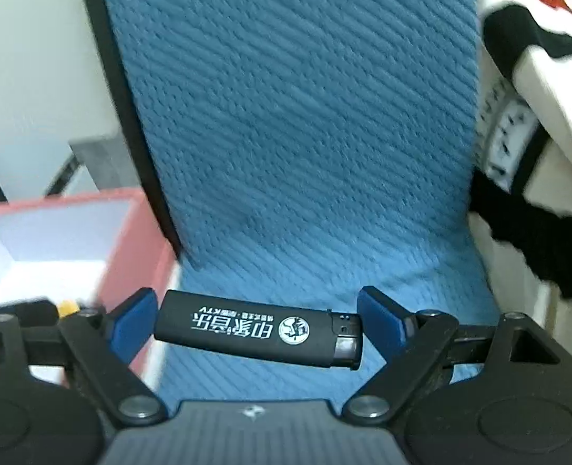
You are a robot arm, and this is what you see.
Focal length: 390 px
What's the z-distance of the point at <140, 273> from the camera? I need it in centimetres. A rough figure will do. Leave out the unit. 40
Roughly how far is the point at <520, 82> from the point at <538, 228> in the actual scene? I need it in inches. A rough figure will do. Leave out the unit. 5
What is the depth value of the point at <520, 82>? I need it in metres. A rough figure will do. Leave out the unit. 0.30
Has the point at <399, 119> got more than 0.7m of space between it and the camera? no
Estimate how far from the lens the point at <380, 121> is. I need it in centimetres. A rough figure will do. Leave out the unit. 38
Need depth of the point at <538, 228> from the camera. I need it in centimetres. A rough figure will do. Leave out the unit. 30
